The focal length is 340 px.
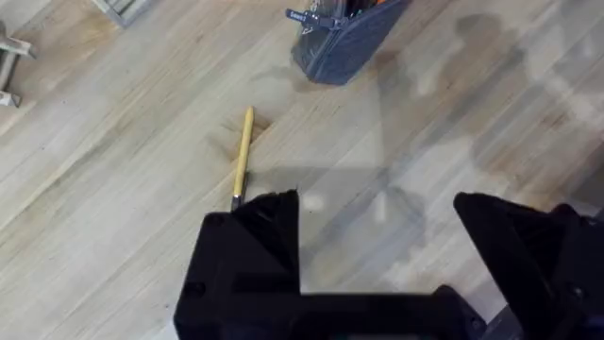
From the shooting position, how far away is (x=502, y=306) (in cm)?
41.6

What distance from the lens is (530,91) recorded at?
0.433 metres

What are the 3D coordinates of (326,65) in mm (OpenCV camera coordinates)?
(30, -122, 388)

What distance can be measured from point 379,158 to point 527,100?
0.655 feet

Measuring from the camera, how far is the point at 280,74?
17.26 inches

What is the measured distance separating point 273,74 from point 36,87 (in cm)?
30.4

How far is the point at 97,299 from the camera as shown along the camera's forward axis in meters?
0.423

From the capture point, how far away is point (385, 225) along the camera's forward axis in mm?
424

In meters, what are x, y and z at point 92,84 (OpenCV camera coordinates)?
(-0.264, -0.114, 0.440)

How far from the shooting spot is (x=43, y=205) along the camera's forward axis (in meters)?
0.431

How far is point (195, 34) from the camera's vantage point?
1.453ft

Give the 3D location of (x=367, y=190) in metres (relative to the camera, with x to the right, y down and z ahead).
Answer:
(0.085, 0.021, 0.427)

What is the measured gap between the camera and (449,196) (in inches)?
16.75

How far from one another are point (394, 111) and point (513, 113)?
0.492ft

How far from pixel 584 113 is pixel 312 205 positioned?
359 mm

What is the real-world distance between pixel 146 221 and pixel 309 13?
0.308 meters

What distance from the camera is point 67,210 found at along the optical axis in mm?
430

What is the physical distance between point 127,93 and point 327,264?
332 millimetres
